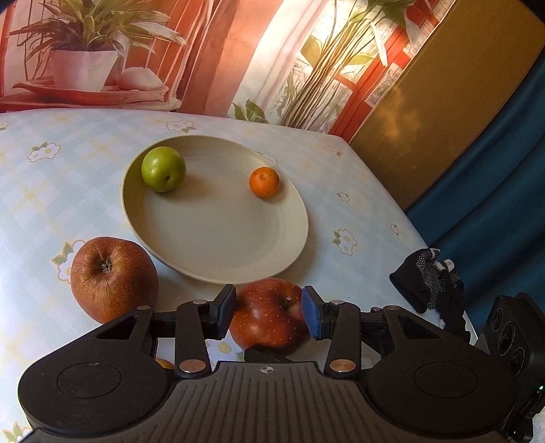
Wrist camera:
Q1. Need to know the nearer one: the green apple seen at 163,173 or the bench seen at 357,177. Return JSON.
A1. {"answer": "green apple"}

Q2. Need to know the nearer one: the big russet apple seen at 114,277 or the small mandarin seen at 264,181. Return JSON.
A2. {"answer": "big russet apple"}

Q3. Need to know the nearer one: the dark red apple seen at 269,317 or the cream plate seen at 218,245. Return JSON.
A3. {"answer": "dark red apple"}

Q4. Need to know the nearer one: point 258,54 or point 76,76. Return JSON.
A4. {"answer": "point 76,76"}

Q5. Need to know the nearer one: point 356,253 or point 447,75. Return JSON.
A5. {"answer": "point 356,253"}

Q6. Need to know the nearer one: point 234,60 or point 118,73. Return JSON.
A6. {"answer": "point 118,73"}

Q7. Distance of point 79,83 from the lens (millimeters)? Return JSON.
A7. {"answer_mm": 310}

